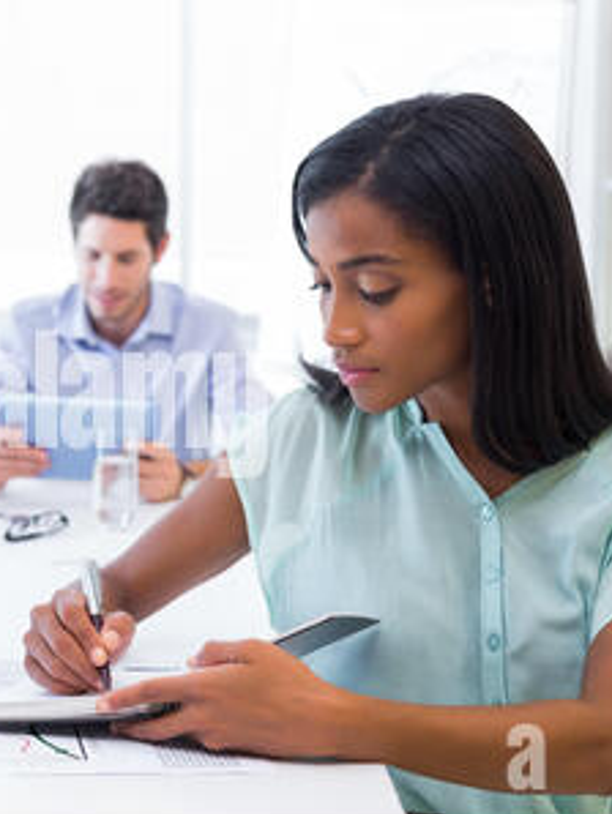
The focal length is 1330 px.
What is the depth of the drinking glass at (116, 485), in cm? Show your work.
Edges: (120, 450), (122, 531)
True size across the line of sight ~ 13.0 cm
Size in pixels = sqrt((122 - 120)**2 + (531 - 450)**2) = 81 px
Depth = focal length * true size / size in pixels = 1330 * 13.0 / 81 = 213.5 cm
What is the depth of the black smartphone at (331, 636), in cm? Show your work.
Edges: (273, 644), (378, 620)
True size across the line of sight ~ 8.9 cm
Size in pixels = sqrt((378 - 273)**2 + (644 - 620)**2) = 108 px
Depth = focal length * true size / size in pixels = 1330 * 8.9 / 108 = 109.6 cm
